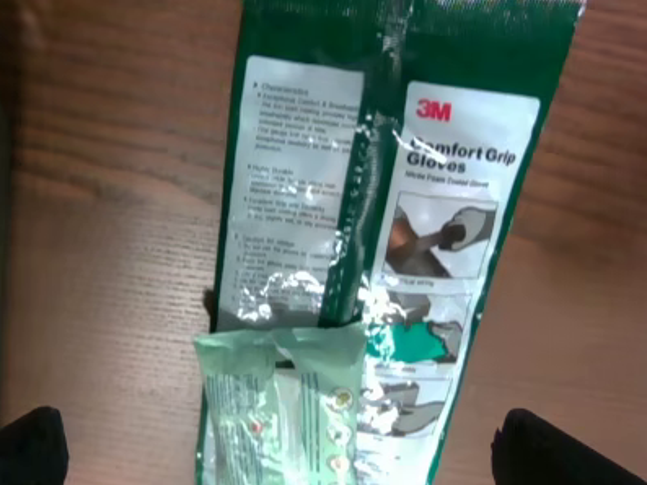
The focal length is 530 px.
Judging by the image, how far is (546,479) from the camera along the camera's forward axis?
81 millimetres

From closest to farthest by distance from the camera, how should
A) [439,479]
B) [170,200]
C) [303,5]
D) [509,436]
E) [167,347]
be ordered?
[509,436], [303,5], [170,200], [167,347], [439,479]

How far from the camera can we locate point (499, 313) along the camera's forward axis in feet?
0.94

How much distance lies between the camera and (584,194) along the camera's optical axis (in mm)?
268

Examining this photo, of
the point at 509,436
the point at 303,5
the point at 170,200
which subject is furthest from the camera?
the point at 170,200

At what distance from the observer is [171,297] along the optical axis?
265 mm

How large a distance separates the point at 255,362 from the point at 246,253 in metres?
0.05

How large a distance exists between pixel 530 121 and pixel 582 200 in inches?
2.08

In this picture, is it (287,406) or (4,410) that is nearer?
(287,406)

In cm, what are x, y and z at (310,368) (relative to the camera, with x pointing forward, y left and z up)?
(25.4, 0.7, -6.1)

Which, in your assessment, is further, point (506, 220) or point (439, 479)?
point (439, 479)

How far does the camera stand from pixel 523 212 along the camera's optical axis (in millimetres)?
268

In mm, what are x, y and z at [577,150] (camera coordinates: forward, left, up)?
(259, -118, 43)

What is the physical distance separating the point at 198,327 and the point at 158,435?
7.5 cm

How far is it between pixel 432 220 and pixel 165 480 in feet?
0.71

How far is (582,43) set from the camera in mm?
243

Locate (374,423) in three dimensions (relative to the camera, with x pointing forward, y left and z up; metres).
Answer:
(0.286, -0.026, -0.098)

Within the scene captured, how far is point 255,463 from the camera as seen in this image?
0.880ft

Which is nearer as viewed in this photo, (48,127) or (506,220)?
(48,127)

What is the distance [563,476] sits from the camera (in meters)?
0.08

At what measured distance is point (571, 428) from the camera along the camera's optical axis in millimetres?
317

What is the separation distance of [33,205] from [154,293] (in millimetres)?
72

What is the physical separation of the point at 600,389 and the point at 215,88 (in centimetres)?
26.4
